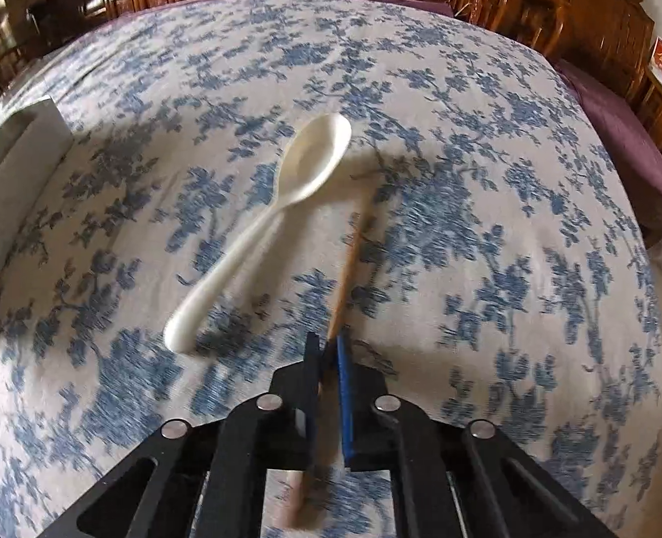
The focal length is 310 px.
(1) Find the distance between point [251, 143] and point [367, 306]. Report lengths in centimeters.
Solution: Best guess: 12.9 centimeters.
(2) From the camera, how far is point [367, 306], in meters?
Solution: Its depth is about 0.139 meters.
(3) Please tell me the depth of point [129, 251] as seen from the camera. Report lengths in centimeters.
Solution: Approximately 14.7 centimeters.
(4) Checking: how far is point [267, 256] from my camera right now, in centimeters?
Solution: I'd estimate 14.8 centimeters.
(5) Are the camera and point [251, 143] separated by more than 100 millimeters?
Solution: yes
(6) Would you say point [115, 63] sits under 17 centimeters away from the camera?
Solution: no
